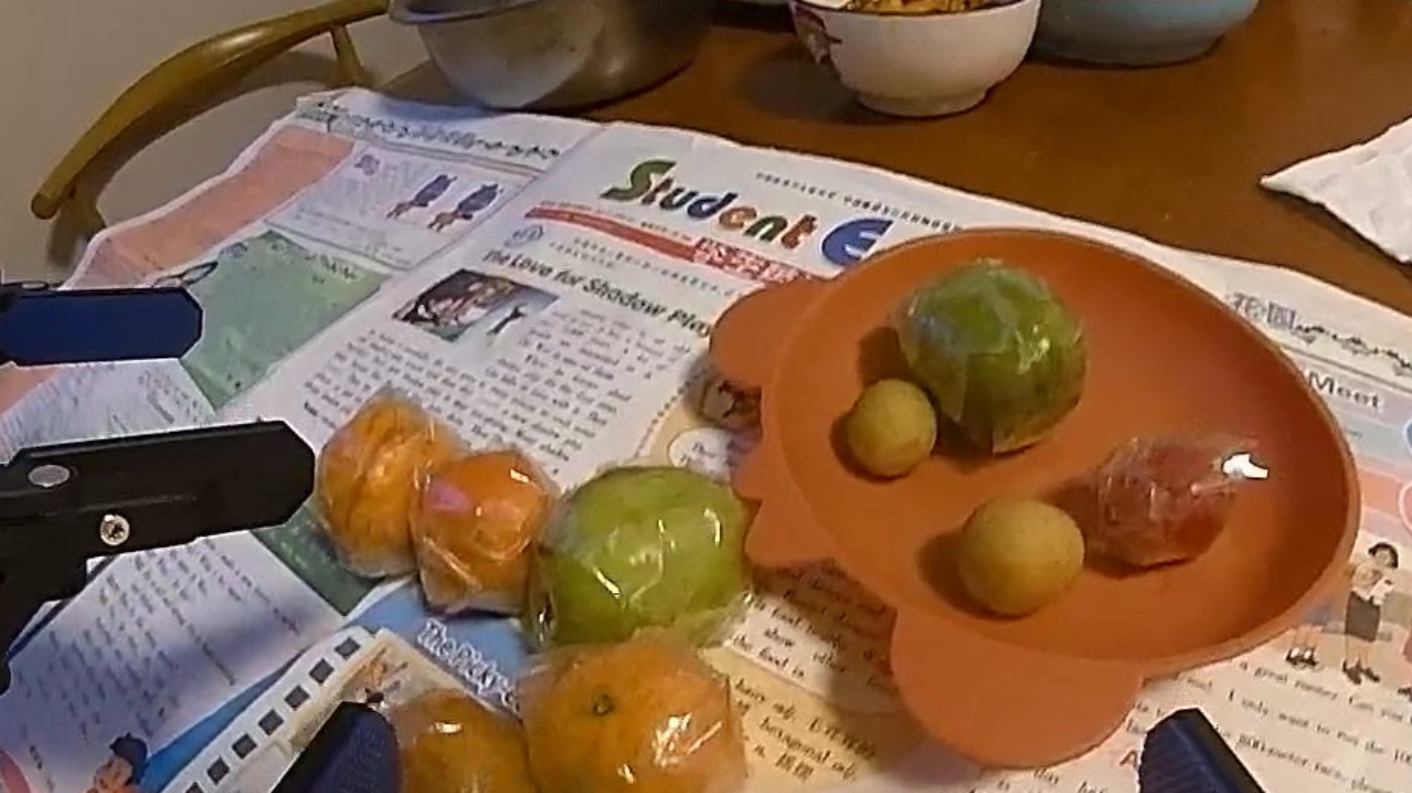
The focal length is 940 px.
Q: If the centre marker had to be moved to sit on the wrapped green fruit near (990, 357), should the marker go left or right?
A: Right.
Q: Viewing this photo on a small screen that starts at the top and scrolls down, which of the wrapped green fruit near (990, 357) or the red wrapped fruit near (1162, 502) comes into view first?
A: The wrapped green fruit.
